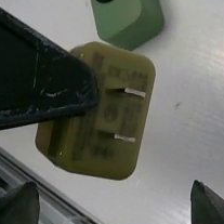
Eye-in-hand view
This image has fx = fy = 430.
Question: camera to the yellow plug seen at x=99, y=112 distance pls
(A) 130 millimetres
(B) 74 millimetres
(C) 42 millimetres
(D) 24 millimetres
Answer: (A) 130 millimetres

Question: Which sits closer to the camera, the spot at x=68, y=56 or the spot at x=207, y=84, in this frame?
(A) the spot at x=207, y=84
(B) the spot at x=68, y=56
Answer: (B) the spot at x=68, y=56

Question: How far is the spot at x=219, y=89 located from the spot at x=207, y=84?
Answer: 10 millimetres

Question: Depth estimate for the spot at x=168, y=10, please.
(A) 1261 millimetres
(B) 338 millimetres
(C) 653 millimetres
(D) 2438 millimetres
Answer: (B) 338 millimetres

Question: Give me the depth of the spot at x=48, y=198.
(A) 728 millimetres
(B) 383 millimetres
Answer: (B) 383 millimetres

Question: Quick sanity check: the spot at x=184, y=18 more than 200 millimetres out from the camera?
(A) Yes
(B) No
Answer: (A) Yes

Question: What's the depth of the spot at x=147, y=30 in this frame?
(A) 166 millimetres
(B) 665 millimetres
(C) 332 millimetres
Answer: (C) 332 millimetres

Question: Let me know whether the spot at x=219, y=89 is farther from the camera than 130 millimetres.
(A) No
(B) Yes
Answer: (B) Yes

